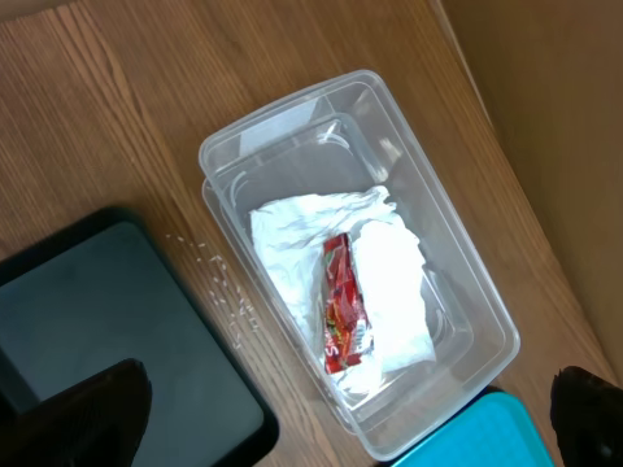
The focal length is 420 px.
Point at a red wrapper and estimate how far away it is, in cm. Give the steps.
Location: (347, 328)
Edges: (345, 235), (350, 366)
Size in the image = √((350 - 345)² + (366 - 235)²) = 131 px
True size ≈ 13.0 cm
Depth = focal length · true size / size in the image = 420 · 13.0 / 131 = 41.7 cm
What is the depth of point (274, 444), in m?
0.425
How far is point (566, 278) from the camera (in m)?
0.577
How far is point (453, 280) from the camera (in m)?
0.480
